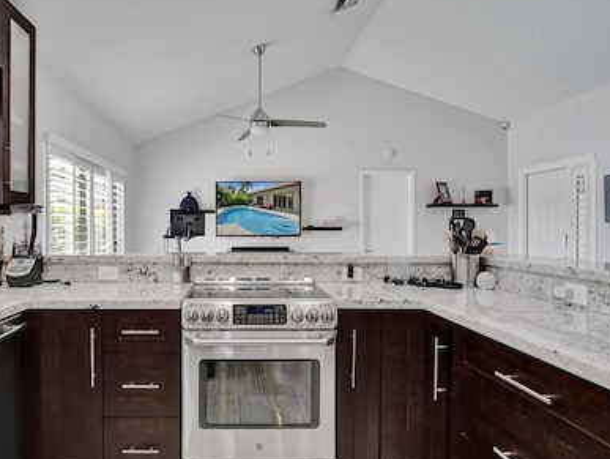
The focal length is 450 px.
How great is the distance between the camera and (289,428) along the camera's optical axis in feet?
6.71

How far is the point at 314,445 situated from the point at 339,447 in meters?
0.13

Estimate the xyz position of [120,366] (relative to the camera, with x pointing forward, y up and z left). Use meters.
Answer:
(1.95, -0.63, 0.85)

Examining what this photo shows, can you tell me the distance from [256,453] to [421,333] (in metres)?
0.93

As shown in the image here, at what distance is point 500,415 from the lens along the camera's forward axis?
1619mm

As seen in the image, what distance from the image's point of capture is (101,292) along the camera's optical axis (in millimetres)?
2122

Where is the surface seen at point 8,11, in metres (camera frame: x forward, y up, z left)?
(2.01, 1.07, 1.45)

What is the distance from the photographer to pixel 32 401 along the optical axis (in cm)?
187

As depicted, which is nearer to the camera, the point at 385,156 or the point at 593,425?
the point at 593,425

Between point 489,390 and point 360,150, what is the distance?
5152 mm

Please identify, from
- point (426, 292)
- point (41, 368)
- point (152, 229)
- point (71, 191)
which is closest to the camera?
point (41, 368)

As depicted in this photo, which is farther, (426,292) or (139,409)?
(426,292)

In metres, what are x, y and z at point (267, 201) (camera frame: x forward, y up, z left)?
(6.27, 0.40, 0.56)

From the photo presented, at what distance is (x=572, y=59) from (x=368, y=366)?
13.0ft

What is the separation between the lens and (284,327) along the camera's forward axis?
79.4 inches

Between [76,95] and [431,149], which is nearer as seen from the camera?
[76,95]

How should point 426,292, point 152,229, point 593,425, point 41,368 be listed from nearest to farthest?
point 593,425 → point 41,368 → point 426,292 → point 152,229

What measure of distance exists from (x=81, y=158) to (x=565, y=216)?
5.33 meters

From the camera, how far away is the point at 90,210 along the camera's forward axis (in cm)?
402

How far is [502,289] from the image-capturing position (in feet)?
8.27

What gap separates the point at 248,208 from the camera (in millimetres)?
6246

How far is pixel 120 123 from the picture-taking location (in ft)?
16.0

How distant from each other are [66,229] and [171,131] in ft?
10.2
